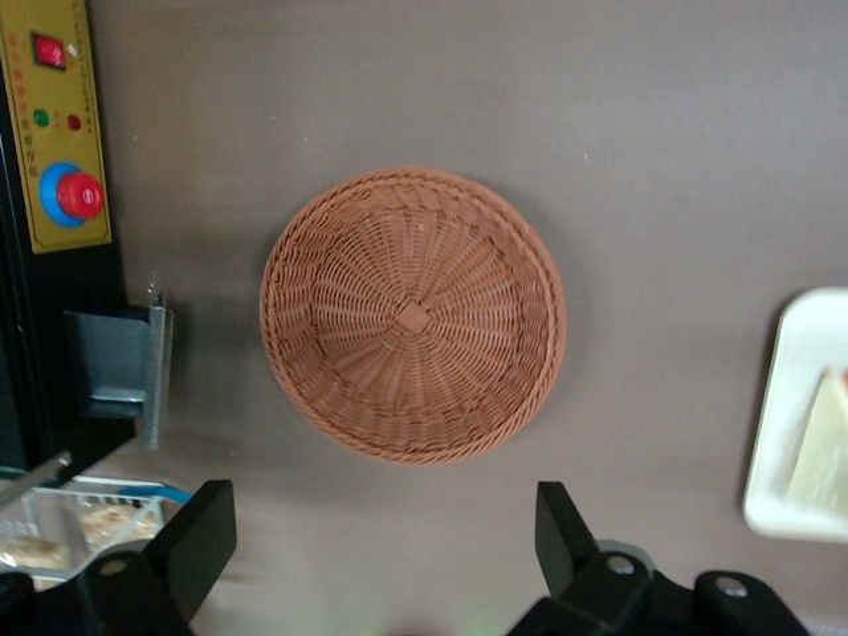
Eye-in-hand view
Teleop question: on the wrist feed, do I drive up or down to aim at the basket near <414, 301>? Tell me briefly. Needs to go up.
would 90 centimetres of forward travel leave the gripper short of the basket near <414, 301> no
